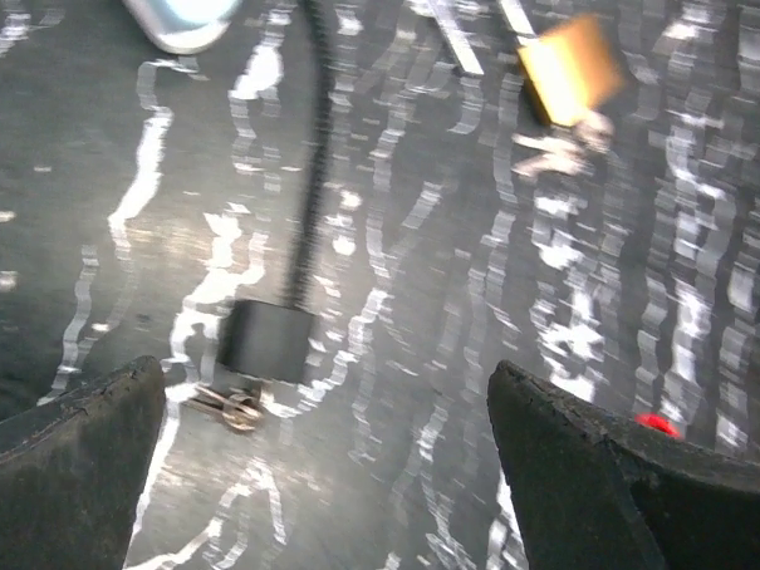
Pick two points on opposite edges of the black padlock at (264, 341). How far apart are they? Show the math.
Real size ~ 3.1 cm
Edges: (257, 378), (272, 304)
Size in pixels = sqrt((272 - 257)**2 + (378 - 304)**2) = 76 px
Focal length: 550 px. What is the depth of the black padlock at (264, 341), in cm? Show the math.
Distance from the camera = focal length * real size / size in pixels = 550 * 3.1 / 76 = 22.4 cm
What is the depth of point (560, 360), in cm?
31.6
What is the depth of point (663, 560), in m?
0.072
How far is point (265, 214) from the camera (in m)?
0.241
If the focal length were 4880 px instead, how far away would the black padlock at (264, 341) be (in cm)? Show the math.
Distance from the camera = focal length * real size / size in pixels = 4880 * 3.1 / 76 = 199.1 cm
